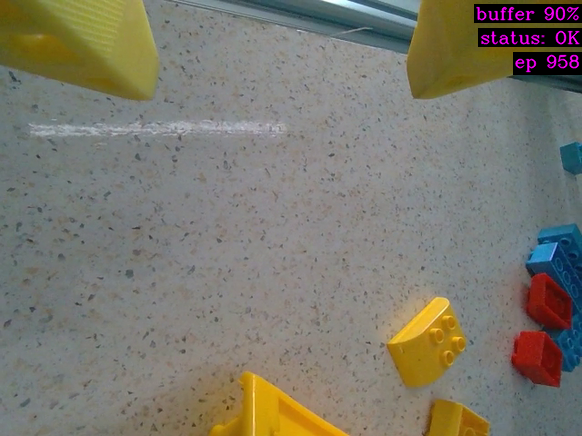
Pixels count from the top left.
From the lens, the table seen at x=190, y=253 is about 0.18 m away.
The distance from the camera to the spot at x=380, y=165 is 0.27 m.
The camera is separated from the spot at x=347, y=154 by 0.25 m.
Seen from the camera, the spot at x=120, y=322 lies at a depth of 0.16 m.
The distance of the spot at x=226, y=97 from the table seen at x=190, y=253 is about 0.10 m.
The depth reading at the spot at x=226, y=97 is 0.21 m.
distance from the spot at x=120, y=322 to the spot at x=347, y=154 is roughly 0.18 m
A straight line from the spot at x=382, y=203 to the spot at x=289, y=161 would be 0.08 m long.
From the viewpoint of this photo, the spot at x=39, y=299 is 0.14 m away.
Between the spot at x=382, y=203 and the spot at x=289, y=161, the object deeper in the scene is the spot at x=382, y=203.
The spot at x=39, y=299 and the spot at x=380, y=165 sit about 0.22 m from each other.
